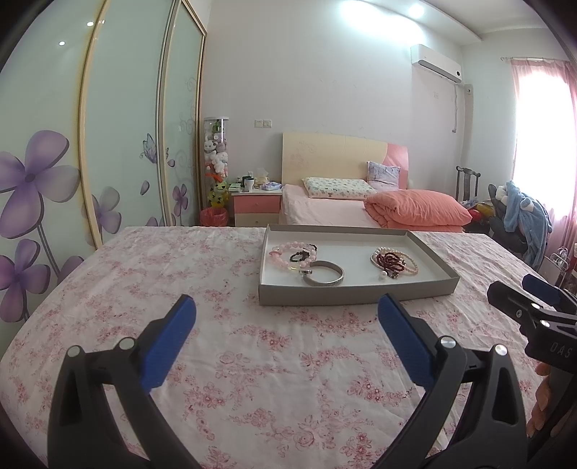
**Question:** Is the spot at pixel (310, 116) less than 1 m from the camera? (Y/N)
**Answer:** N

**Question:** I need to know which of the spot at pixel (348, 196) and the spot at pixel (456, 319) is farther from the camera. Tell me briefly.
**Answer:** The spot at pixel (348, 196).

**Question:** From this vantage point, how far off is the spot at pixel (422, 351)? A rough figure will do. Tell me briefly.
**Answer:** Around 0.06 m.

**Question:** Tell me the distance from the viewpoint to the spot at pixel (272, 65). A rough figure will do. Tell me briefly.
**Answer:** Looks like 1.81 m.

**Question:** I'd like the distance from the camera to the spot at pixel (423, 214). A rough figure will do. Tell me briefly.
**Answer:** 1.20 m from the camera.

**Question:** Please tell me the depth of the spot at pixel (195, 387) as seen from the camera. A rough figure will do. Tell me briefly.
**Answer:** That's 0.16 m.

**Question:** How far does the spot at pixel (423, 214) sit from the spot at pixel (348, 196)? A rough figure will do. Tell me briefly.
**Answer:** Looks like 0.81 m.

